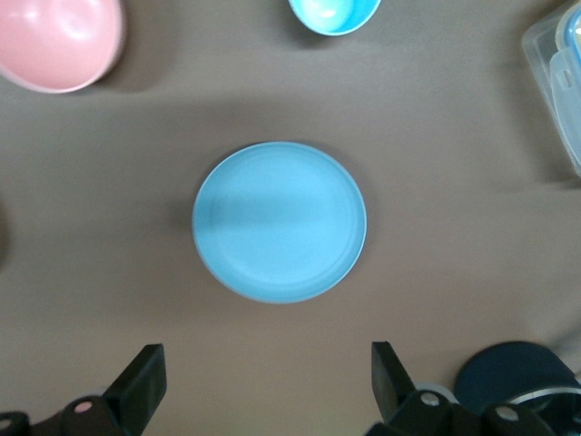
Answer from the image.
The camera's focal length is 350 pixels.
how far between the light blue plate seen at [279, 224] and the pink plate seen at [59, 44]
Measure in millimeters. The estimated distance from the pink plate seen at [59, 44] to the light blue plate seen at [279, 224] is 295 millimeters.
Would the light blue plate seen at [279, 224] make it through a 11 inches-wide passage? yes
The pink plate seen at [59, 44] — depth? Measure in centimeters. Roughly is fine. Seen from the camera, the pink plate seen at [59, 44] lies at a depth of 35 centimeters.
